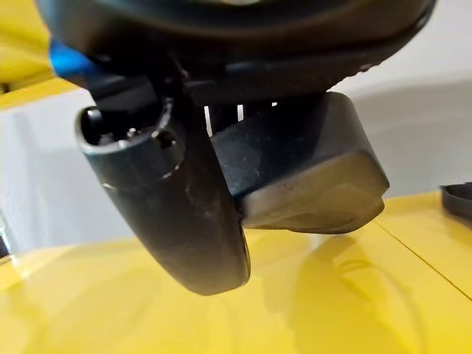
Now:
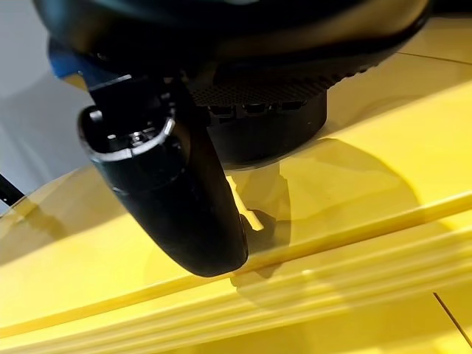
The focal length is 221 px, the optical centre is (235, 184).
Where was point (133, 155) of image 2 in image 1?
moved
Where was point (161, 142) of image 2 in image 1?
moved
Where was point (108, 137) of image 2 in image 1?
on the gripper
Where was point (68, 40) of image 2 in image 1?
on the gripper
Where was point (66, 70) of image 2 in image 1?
on the gripper
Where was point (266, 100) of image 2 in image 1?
on the gripper
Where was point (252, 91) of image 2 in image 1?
on the gripper
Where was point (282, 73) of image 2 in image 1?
on the gripper
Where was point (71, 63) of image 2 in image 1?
on the gripper
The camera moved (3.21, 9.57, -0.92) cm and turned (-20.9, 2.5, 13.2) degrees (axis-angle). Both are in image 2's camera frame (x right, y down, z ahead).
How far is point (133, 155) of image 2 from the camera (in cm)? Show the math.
In image 1: it moved, so can't triangulate
Depth ≈ 5.4 cm
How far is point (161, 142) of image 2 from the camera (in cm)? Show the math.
In image 1: it moved, so can't triangulate
Depth ≈ 5.3 cm
